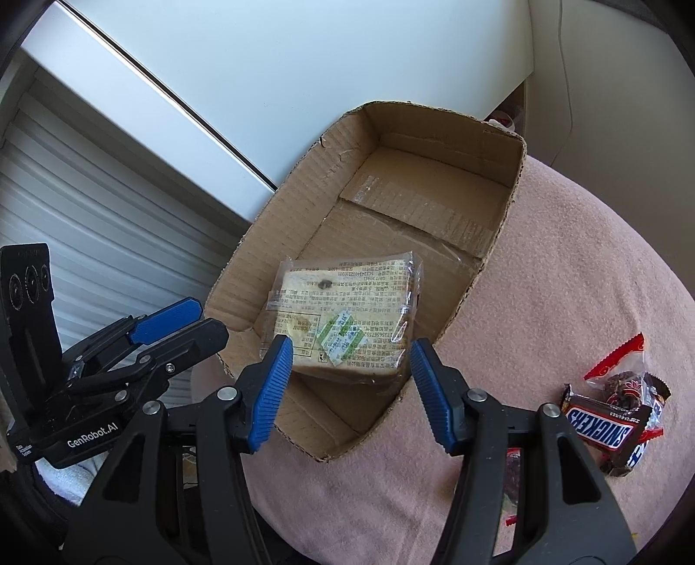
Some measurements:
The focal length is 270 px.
Q1. Does the gap between the lens and the spot at pixel (172, 257) exceed 500mm? Return JSON.
A1. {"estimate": false}

Q2. Report the depth value at the spot at pixel (337, 152). In millimetres, please. Return JSON.
A2. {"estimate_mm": 243}

Q3. Of the two, the spot at pixel (172, 260) and the pink cloth at (565, 261), which one is farther back? Return JSON.
A3. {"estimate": "spot at pixel (172, 260)"}

Q4. How much further away from here is the open cardboard box at (277, 243) than the white cabinet at (261, 87)? In millimetres, please. Return JSON.
A4. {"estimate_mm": 70}

